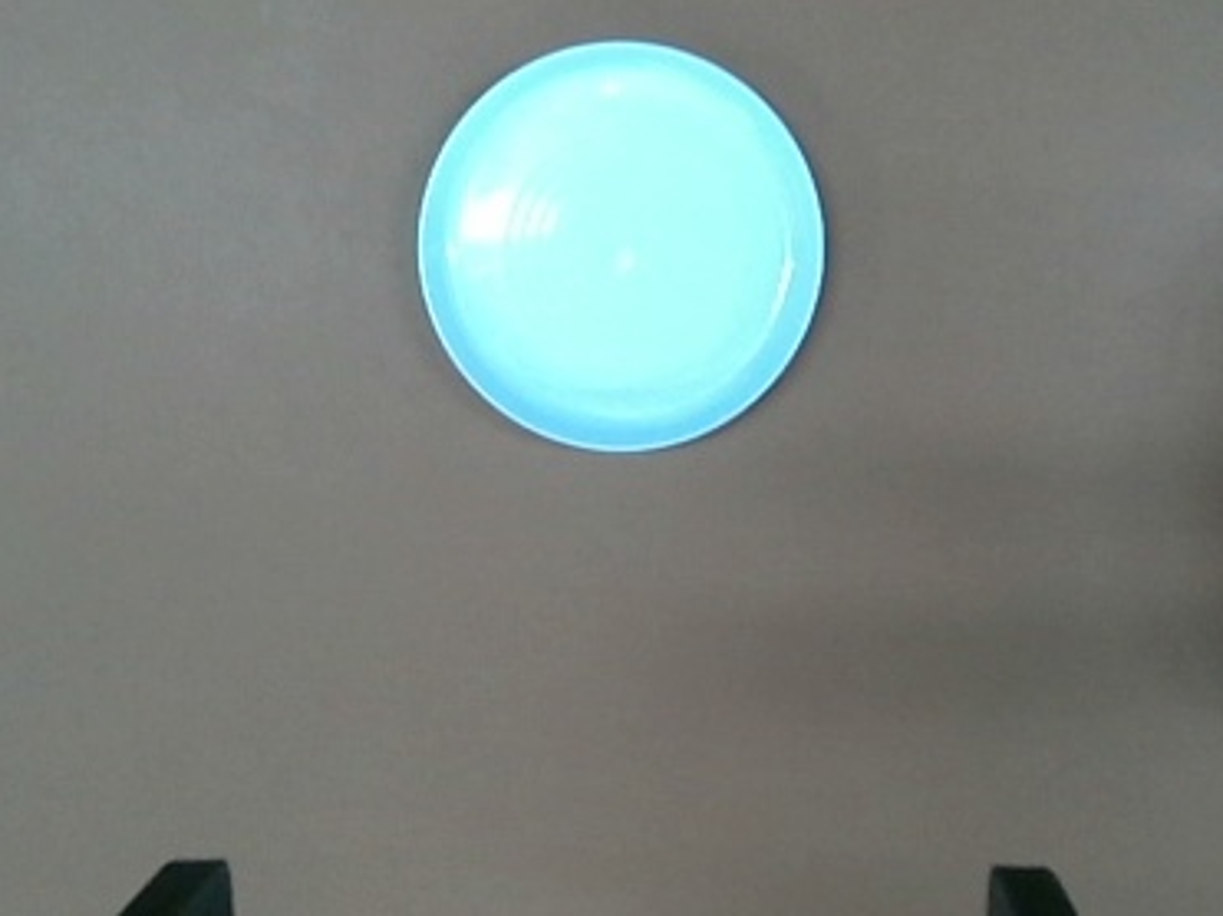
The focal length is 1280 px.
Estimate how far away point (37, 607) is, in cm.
61.4
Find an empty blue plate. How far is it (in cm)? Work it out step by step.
Location: (618, 245)
Opposite edges: (477, 391), (766, 102)
Apparent size = √((766 - 477)² + (391 - 102)²) = 409 px
Actual size ≈ 18.7 cm
Depth = focal length · actual size / apparent size = 1280 · 18.7 / 409 = 58.5 cm
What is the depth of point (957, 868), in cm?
64.4
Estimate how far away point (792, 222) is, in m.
0.59
